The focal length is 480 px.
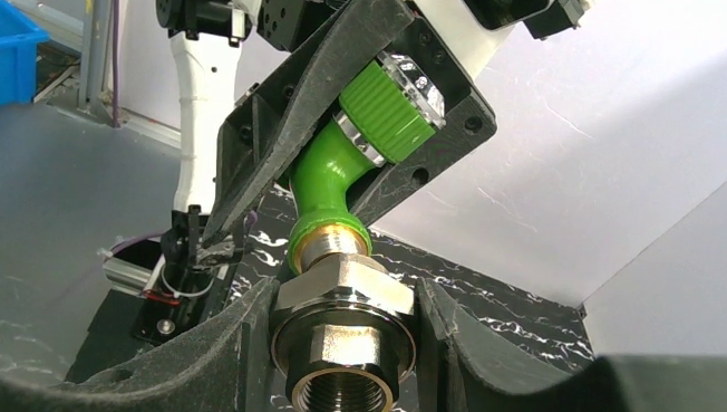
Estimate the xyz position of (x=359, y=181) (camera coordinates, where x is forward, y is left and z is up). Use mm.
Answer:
(202, 2, 10)

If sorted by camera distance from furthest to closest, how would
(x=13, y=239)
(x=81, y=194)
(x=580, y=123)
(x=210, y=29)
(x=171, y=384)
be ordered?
1. (x=580, y=123)
2. (x=81, y=194)
3. (x=13, y=239)
4. (x=210, y=29)
5. (x=171, y=384)

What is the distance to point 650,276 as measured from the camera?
904 millimetres

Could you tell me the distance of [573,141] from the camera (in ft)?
2.666

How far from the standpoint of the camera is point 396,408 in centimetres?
64.1

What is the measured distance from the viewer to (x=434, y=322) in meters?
0.106

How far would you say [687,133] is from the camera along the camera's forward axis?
0.787 metres

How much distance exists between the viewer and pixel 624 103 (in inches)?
30.16

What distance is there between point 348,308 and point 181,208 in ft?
1.538

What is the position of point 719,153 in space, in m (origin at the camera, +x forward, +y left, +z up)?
(0.804, -0.602, 0.088)

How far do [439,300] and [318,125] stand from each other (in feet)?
0.332

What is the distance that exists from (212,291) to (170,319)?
63 millimetres

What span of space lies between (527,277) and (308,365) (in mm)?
958

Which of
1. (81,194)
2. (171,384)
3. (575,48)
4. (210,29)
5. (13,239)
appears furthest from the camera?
(575,48)

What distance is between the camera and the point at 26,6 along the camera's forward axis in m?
0.874

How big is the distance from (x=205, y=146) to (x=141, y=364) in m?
0.478

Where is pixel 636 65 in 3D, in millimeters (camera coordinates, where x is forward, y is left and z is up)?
(728, -411, 211)

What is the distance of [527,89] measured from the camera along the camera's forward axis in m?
0.766

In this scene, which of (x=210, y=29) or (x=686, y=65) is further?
(x=686, y=65)

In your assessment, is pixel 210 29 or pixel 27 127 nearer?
pixel 210 29

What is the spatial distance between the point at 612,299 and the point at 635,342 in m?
0.110

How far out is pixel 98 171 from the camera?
2.343ft

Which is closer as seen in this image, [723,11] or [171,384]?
[171,384]
